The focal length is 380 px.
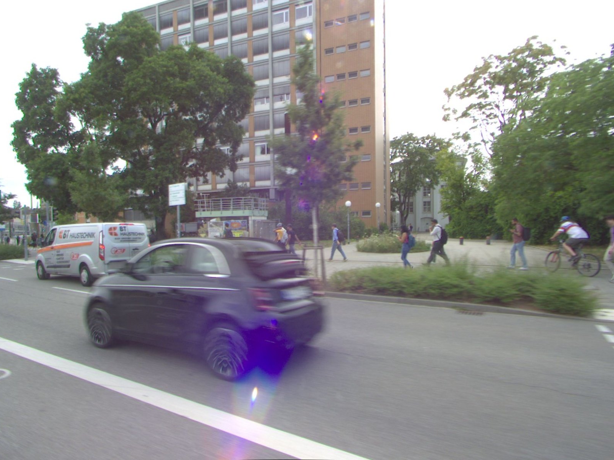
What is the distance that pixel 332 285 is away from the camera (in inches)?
183

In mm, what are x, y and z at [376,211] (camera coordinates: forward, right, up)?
(50899, 9217, 2310)

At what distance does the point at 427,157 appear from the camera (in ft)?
233

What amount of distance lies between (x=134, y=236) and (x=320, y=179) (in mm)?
6141

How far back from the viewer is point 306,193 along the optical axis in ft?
34.4

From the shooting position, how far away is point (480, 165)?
151 feet

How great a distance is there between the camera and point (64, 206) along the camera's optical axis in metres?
35.0

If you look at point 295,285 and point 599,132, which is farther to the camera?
point 599,132

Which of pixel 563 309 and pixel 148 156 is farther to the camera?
pixel 148 156

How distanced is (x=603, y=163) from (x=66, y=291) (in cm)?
1566

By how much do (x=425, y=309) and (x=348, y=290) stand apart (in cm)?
214

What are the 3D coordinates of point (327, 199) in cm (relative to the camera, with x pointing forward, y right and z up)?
(1019, 55, 77)

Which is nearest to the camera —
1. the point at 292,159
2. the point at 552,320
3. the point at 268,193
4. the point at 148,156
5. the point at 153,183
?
the point at 552,320

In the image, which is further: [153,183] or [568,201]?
[153,183]

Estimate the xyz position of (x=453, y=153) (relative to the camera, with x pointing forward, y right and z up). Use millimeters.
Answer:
(39240, 14814, 7448)

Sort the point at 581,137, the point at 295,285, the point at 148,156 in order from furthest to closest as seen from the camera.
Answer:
the point at 148,156 → the point at 581,137 → the point at 295,285

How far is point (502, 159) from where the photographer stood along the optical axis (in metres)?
14.6

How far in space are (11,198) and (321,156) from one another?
3030cm

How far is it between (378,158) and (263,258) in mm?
51008

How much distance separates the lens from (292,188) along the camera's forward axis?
10385mm

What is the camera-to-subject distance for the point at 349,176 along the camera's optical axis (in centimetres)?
1097

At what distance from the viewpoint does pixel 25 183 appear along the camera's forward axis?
28.6 metres

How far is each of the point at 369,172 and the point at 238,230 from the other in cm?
2948
